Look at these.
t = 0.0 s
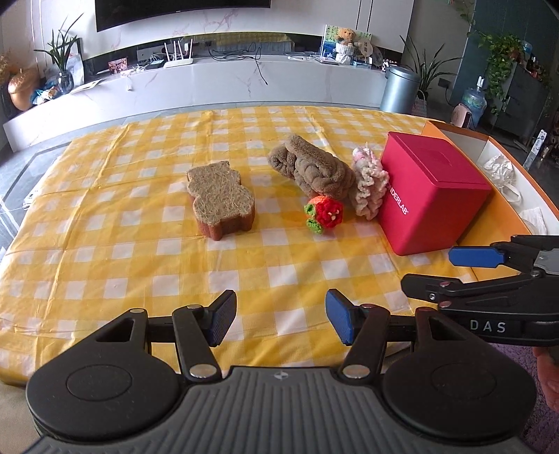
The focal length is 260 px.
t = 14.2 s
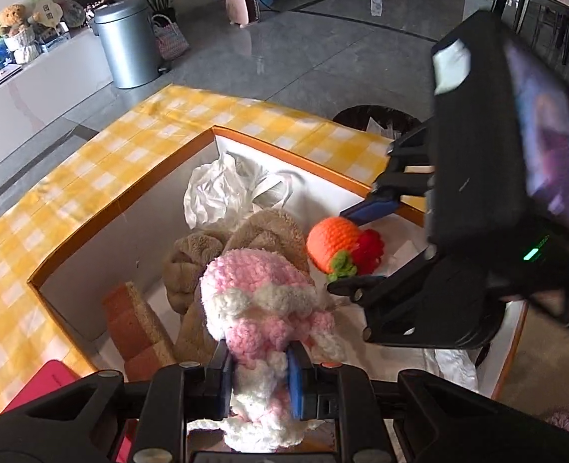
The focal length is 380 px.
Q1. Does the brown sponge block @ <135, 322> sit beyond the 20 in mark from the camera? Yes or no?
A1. No.

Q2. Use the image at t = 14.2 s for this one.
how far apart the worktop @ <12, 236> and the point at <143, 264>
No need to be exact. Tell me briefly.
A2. ~9 in

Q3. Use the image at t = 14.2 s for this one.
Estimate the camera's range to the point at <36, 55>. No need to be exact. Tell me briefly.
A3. Somewhere near 51 in.

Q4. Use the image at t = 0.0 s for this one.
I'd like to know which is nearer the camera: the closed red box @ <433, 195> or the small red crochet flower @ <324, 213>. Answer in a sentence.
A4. The closed red box is nearer.

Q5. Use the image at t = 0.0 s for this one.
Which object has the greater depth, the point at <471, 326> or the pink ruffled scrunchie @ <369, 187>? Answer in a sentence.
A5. I think the pink ruffled scrunchie @ <369, 187>.

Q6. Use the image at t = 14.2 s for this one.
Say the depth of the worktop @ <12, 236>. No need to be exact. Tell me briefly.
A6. 15 in, roughly.

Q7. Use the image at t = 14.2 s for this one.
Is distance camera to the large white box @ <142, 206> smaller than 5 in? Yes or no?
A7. No.

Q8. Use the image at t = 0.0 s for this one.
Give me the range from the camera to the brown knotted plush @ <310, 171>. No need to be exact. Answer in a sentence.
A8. The brown knotted plush @ <310, 171> sits about 12 in away.

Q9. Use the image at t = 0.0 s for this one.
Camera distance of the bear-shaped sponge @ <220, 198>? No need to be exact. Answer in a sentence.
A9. I'd estimate 13 in.

